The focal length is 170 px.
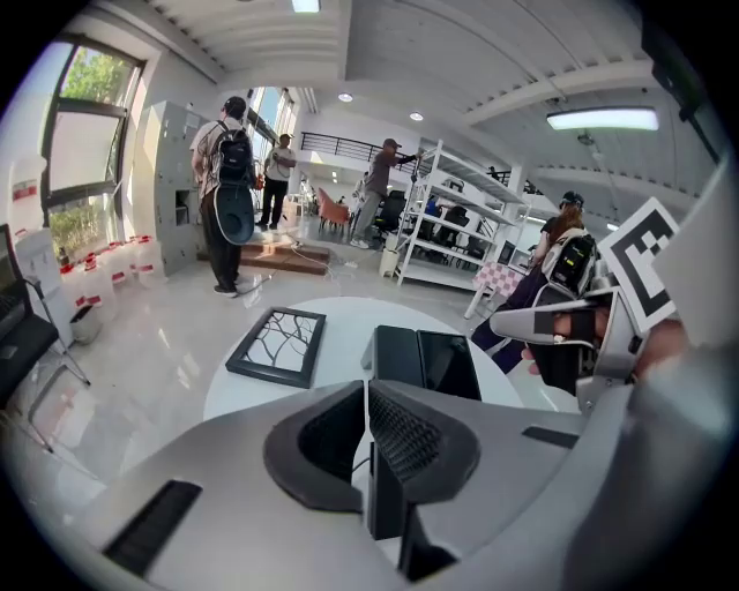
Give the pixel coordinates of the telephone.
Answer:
(423, 357)

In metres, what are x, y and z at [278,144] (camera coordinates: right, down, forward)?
(-1.535, -2.707, 2.277)

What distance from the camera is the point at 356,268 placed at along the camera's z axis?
105.60 inches

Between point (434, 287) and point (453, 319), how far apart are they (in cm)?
91.5

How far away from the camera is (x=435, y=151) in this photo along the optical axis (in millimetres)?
1714

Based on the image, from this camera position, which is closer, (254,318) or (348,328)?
(348,328)

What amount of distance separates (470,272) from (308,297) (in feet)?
10.867

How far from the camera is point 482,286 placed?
1799 mm

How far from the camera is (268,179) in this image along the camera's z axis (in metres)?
2.557

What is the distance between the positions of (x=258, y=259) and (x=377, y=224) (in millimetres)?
2284

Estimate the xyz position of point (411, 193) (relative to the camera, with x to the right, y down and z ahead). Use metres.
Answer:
(0.710, -1.643, 2.432)

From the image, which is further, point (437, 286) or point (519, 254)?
point (437, 286)

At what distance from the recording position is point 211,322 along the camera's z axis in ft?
3.452

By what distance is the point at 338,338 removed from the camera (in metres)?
0.302

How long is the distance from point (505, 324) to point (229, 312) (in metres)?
1.638

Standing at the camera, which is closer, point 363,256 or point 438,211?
point 363,256

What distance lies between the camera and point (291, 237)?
8.538 ft

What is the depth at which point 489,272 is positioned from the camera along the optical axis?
5.617ft
